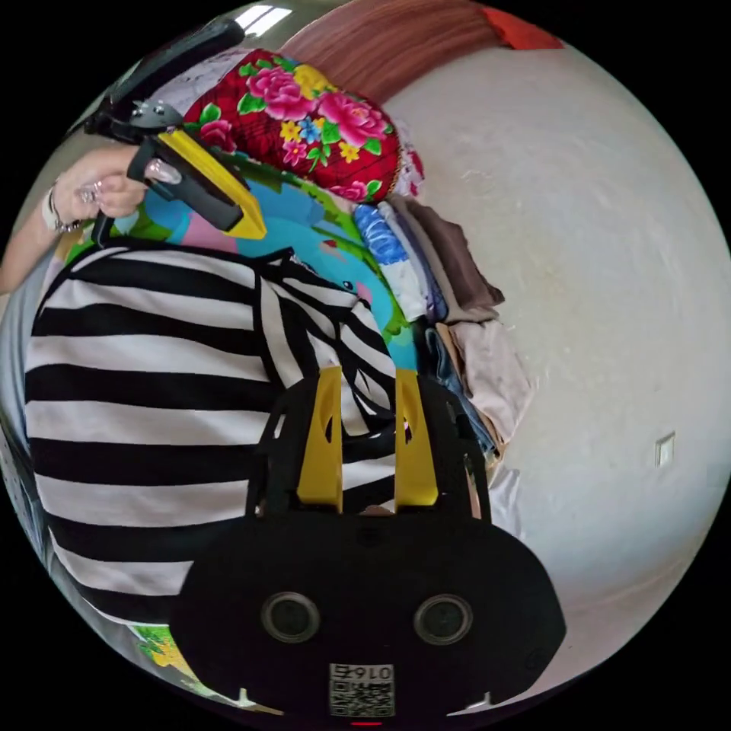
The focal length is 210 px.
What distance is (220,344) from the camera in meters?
0.215

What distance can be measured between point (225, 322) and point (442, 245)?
1.856ft

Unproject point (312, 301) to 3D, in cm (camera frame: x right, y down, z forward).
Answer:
(-9.1, -11.8, 34.3)

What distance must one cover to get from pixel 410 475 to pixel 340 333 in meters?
0.313

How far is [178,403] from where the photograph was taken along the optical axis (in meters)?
0.162

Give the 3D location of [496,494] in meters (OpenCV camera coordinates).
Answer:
(0.359, 0.340, 0.474)

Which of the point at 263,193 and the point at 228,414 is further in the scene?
the point at 263,193

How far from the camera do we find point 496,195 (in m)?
0.595

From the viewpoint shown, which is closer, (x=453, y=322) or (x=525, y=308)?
(x=453, y=322)

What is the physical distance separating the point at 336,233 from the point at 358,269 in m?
0.128

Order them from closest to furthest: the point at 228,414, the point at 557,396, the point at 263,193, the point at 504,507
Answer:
the point at 228,414, the point at 263,193, the point at 504,507, the point at 557,396

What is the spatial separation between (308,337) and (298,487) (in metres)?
0.265

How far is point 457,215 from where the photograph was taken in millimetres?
717

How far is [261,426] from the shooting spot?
213mm

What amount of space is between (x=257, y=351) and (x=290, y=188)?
517 millimetres

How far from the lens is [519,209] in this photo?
21.98 inches

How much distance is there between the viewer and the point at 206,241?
0.810ft

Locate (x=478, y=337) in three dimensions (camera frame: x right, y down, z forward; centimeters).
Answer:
(29.7, -9.0, 52.5)

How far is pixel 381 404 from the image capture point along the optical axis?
13.78 inches

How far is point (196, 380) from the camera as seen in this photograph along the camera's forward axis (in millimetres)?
182

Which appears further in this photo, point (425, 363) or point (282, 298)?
point (425, 363)

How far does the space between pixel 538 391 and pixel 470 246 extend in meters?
0.628

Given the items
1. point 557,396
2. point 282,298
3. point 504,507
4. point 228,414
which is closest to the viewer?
point 228,414
